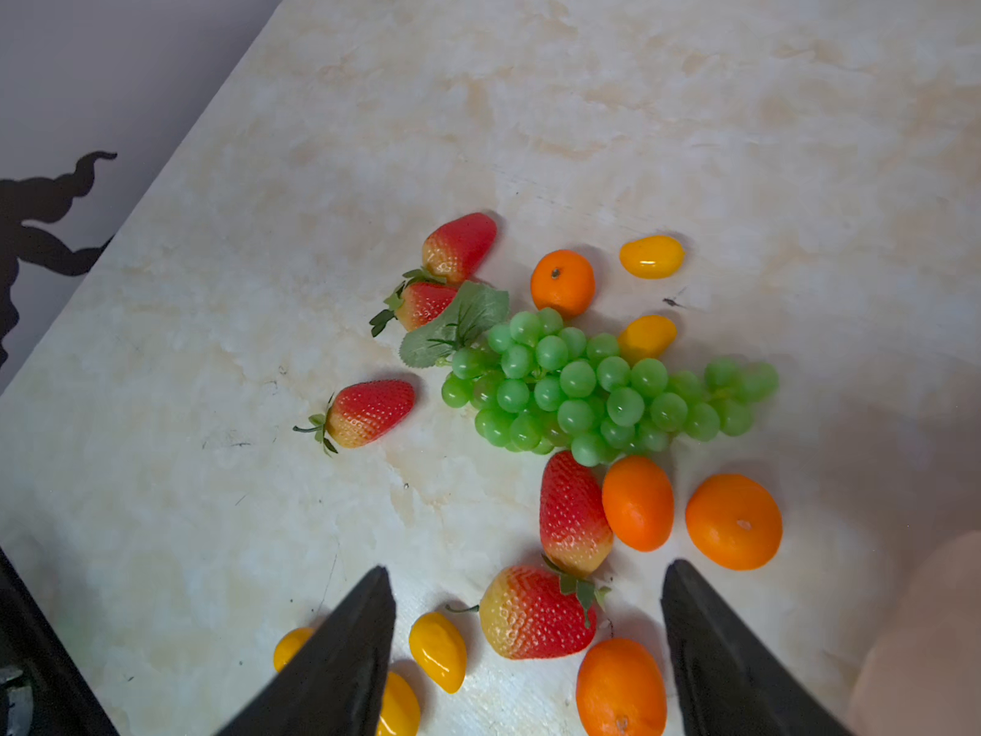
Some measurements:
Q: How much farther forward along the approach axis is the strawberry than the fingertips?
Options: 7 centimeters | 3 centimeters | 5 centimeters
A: 7 centimeters
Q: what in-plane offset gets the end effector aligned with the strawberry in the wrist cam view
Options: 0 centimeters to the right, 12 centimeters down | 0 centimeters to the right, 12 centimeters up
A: 0 centimeters to the right, 12 centimeters down
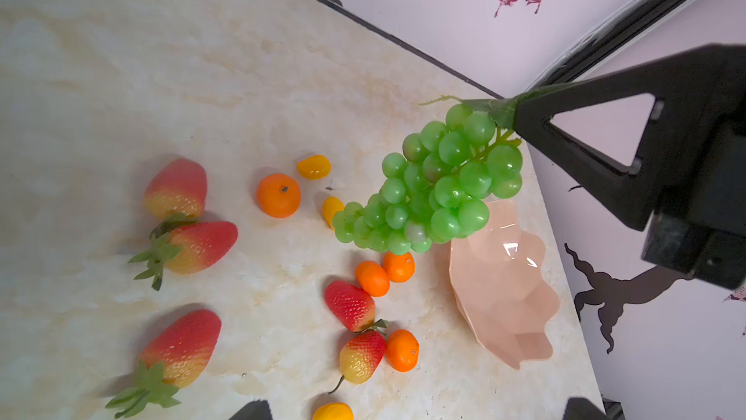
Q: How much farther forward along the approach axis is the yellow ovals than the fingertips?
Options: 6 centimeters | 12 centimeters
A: 12 centimeters
